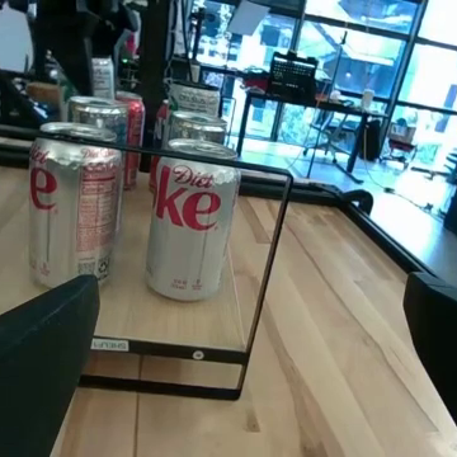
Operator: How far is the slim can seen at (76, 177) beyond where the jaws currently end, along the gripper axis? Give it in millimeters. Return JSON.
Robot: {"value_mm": 183}
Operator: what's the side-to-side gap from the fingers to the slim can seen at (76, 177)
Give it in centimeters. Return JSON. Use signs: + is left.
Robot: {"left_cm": 10.9}
